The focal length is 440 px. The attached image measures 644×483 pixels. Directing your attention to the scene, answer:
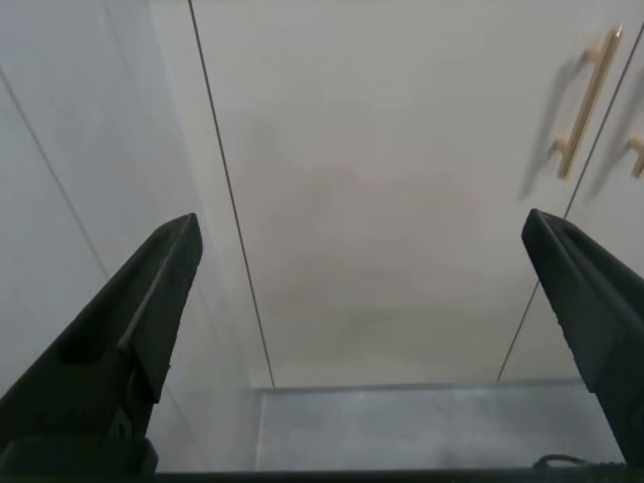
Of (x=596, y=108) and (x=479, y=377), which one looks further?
(x=479, y=377)

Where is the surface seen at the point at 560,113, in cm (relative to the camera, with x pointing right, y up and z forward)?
(22.0, 11.8, 39.6)

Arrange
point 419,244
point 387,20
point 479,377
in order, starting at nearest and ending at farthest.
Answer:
point 387,20
point 419,244
point 479,377

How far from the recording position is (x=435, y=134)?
40.7 cm

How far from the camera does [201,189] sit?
0.452 meters

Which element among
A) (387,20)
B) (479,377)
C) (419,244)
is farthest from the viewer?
(479,377)

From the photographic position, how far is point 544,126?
1.327 feet

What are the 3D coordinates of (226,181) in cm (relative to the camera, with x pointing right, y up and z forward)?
(-9.6, 6.0, 44.0)

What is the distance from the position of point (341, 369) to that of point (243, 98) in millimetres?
474

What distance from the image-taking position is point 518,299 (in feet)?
1.896

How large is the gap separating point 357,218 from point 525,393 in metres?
0.587

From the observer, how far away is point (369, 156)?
0.421m

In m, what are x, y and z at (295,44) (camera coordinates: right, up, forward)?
(-0.021, 0.159, 0.354)

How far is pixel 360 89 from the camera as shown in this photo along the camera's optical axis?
37.8cm

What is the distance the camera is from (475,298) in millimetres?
577

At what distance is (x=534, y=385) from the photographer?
0.823 m

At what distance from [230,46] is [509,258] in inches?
15.17

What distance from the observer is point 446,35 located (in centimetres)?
35.0

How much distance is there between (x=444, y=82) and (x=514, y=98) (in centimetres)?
6.7

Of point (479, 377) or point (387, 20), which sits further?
point (479, 377)

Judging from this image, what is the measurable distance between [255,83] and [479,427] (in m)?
0.717

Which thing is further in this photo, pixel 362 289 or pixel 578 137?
pixel 362 289

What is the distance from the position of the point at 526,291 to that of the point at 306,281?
0.289 m
